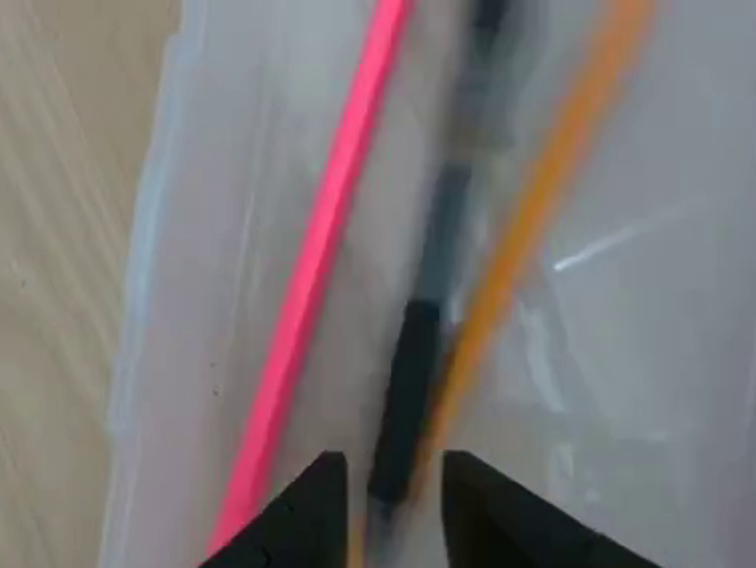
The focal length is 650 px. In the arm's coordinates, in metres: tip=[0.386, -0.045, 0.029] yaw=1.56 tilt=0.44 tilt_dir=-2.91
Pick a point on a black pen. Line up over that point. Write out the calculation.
Black pen: at (412, 362)
Where the gripper would land: (395, 460)
Error right in the image ≈ 0.004 m
Error up in the image ≈ 0.021 m
Image right, in the arm's axes = (cos(yaw), sin(yaw)) = (cos(1.56), sin(1.56)) = (0.011, 1.000)
Image up, in the arm's axes = (-sin(yaw), cos(yaw)) = (-1.000, 0.011)
Move = error right × image right + error up × image up = 0.004 × (0.011, 1.000) + 0.021 × (-1.000, 0.011) = (-0.021, 0.004) m
Target = tip + move = (0.386, -0.045) + (-0.021, 0.004) = (0.365, -0.041) m
Distance to move = √((-0.021)² + 0.004²) = 0.021 m
Lined up already (within 0.02 m)? 0.021 ≥ 0.02, so no
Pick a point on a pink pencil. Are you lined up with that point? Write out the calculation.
Pink pencil: at (311, 281)
Where the gripper would land: (395, 460)
Error right in the image ≈ -0.017 m
Error up in the image ≈ 0.039 m
Image right, in the arm's axes = (cos(yaw), sin(yaw)) = (cos(1.56), sin(1.56)) = (0.011, 1.000)
Image up, in the arm's axes = (-sin(yaw), cos(yaw)) = (-1.000, 0.011)
Move = error right × image right + error up × image up = -0.017 × (0.011, 1.000) + 0.039 × (-1.000, 0.011) = (-0.039, -0.017) m
Target = tip + move = (0.386, -0.045) + (-0.039, -0.017) = (0.347, -0.062) m
Distance to move = √((-0.039)² + (-0.017)²) = 0.043 m
Lined up (within 0.02 m)? 0.043 ≥ 0.02, so no
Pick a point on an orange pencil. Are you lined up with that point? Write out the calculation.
Orange pencil: at (538, 201)
Where the gripper would land: (395, 460)
Error right in the image ≈ 0.032 m
Error up in the image ≈ 0.056 m
Image right, in the arm's axes = (cos(yaw), sin(yaw)) = (cos(1.56), sin(1.56)) = (0.011, 1.000)
Image up, in the arm's axes = (-sin(yaw), cos(yaw)) = (-1.000, 0.011)
Move = error right × image right + error up × image up = 0.032 × (0.011, 1.000) + 0.056 × (-1.000, 0.011) = (-0.056, 0.033) m
Target = tip + move = (0.386, -0.045) + (-0.056, 0.033) = (0.330, -0.012) m
Distance to move = √((-0.056)² + 0.033²) = 0.065 m
Lined up (within 0.02 m)? 0.065 ≥ 0.02, so no
